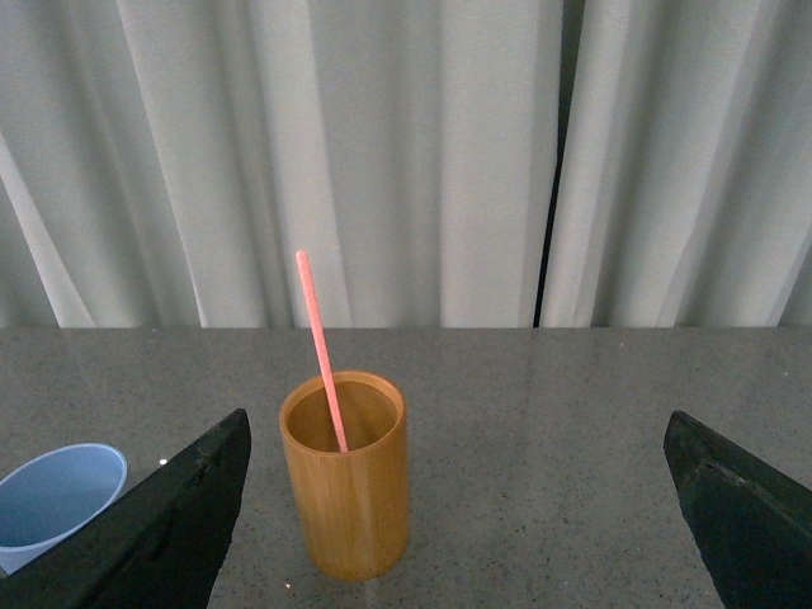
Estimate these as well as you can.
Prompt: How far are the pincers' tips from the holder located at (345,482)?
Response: 8.6 inches

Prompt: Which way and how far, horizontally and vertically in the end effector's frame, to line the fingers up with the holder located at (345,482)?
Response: left 1.8 inches and down 6.6 inches

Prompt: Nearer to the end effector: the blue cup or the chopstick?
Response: the chopstick

